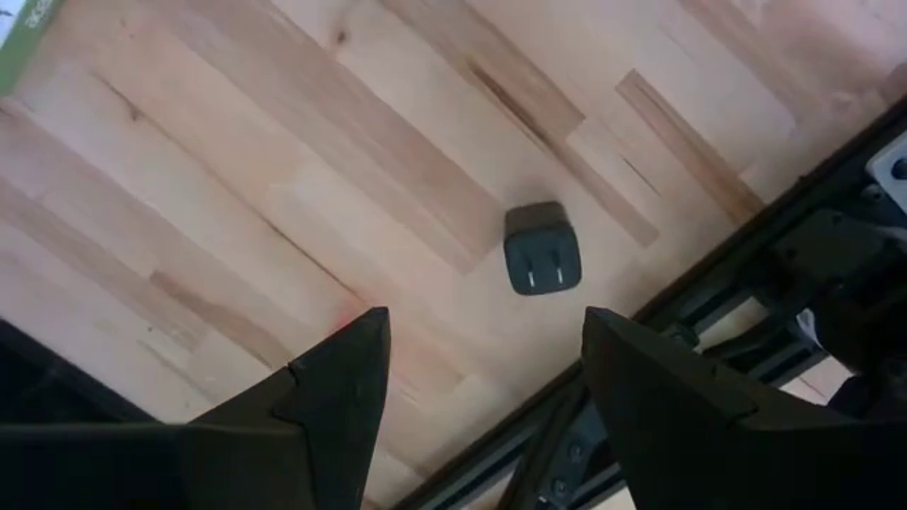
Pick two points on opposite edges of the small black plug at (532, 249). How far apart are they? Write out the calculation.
Actual size ≈ 3.1 cm
Endpoints: (505, 254), (578, 242)
Apparent size = sqrt((578 - 505)^2 + (254 - 242)^2) = 74 px
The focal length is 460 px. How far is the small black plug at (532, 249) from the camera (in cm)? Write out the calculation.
Distance = focal length * actual size / apparent size = 460 * 3.1 / 74 = 19.3 cm
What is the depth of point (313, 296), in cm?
26.6
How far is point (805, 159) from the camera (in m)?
0.207
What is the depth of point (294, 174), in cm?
24.1
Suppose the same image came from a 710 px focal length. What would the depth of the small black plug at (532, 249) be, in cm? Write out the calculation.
Distance = focal length * actual size / apparent size = 710 * 3.1 / 74 = 29.7 cm
